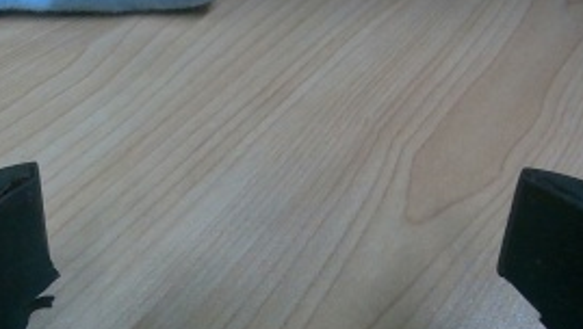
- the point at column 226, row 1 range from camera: 7.6 inches
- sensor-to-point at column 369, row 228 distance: 5.2 inches
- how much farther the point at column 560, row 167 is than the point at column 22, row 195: 2.9 inches
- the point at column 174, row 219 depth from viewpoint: 5.0 inches
